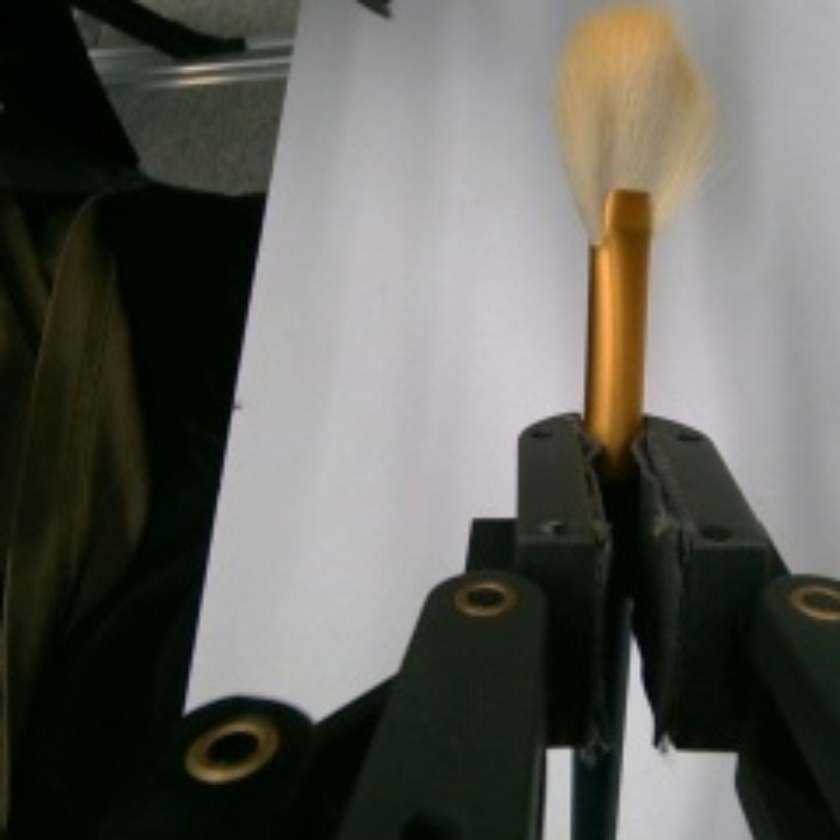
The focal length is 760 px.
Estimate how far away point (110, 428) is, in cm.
32.9
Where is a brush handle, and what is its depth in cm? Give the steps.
Pixel: (621, 253)
Opposite edges: (608, 478), (624, 191)
Apparent size = √((624 - 608)² + (478 - 191)²) = 287 px
Real size ≈ 3.7 cm
Depth = focal length × real size / apparent size = 760 × 3.7 / 287 = 9.8 cm
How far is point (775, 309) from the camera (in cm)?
22.4
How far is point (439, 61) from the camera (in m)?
0.282
